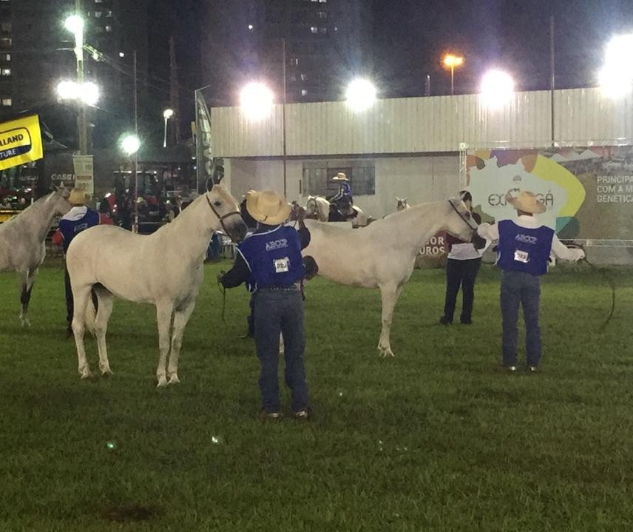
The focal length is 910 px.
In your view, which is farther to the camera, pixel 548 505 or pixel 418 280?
pixel 418 280

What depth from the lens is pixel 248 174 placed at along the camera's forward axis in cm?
3375

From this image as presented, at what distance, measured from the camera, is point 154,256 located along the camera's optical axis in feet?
30.2

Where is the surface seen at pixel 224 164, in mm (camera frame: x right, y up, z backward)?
(-3385, 3725, -33438)

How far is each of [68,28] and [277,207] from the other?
23025 millimetres

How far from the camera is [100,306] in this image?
1016 cm

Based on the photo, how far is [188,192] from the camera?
156ft

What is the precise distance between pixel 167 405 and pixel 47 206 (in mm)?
6870

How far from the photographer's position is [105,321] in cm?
1012

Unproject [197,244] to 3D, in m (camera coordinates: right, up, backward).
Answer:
(-1.19, 0.21, -9.05)

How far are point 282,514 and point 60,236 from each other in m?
8.84

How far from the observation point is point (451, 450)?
6.83 m

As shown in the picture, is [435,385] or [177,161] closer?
[435,385]

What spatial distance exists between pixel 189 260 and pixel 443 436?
3247 mm

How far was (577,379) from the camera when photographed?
9.58m

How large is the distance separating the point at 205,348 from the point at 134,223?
19.2m

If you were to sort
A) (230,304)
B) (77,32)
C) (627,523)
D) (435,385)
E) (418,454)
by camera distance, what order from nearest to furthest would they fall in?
(627,523), (418,454), (435,385), (230,304), (77,32)

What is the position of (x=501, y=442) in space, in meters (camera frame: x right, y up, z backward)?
(1.44, -1.37, -7.09)

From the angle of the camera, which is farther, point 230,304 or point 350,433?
point 230,304

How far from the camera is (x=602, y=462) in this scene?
21.3 feet

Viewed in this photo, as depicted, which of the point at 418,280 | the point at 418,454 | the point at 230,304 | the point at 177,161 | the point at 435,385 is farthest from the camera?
the point at 177,161

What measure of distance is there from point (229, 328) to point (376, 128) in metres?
18.3

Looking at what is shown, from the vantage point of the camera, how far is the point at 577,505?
5.58 metres
